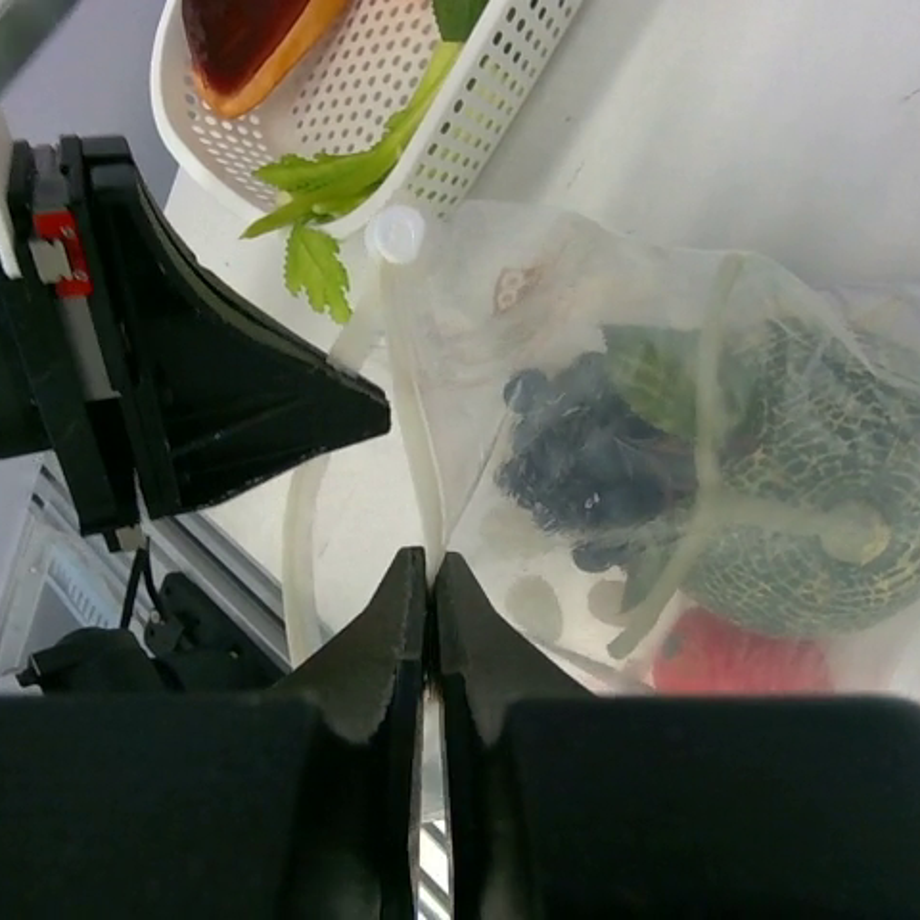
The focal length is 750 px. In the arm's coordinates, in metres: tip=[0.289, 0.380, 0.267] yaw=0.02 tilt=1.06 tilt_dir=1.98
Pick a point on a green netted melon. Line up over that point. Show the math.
Green netted melon: pixel (863, 482)
Going straight down, the gripper lands at: (736, 537)
Error right in the image: about 0.054 m
Error up in the image: about 0.024 m
Image right, in the arm's axes = (cos(yaw), sin(yaw)) = (cos(0.02), sin(0.02)) = (1.000, 0.020)
Image up, in the arm's axes = (-sin(yaw), cos(yaw)) = (-0.020, 1.000)
Move = error right * image right + error up * image up = 0.054 * (1.000, 0.020) + 0.024 * (-0.020, 1.000) = (0.054, 0.025) m
Target = tip + move = (0.289, 0.380) + (0.054, 0.025) = (0.343, 0.405) m
Distance to move = sqrt(0.054^2 + 0.025^2) = 0.060 m
Lined up before the move (within 0.02 m)? 0.060 >= 0.02, so no
